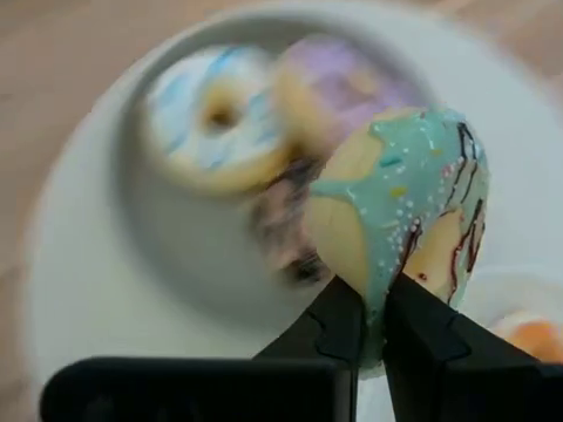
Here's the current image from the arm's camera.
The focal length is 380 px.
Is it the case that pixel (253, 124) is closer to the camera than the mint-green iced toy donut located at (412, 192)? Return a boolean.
False
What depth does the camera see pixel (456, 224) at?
About 10.8 centimetres.
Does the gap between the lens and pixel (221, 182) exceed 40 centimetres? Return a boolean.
False
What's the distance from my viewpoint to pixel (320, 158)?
It's about 19.5 centimetres away.
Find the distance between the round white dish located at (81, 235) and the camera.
21.5 centimetres or so.
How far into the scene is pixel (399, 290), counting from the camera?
Around 8.2 centimetres.
